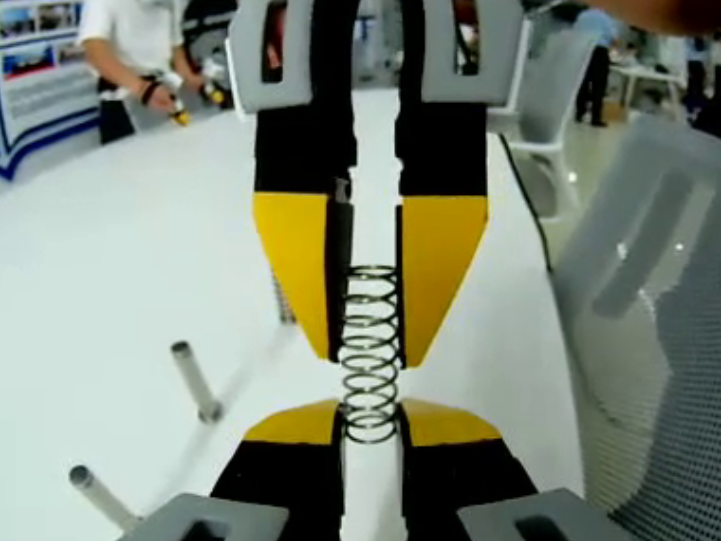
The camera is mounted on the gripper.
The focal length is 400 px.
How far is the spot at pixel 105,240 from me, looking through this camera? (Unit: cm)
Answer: 45 cm from the camera.
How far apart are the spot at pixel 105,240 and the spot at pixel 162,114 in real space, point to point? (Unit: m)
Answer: 1.04 m or so.
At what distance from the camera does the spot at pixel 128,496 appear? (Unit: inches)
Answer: Around 7 in.
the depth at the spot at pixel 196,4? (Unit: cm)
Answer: Roughly 207 cm.
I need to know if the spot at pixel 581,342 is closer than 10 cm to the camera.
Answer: no
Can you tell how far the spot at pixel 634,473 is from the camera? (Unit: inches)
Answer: Roughly 7 in from the viewpoint.
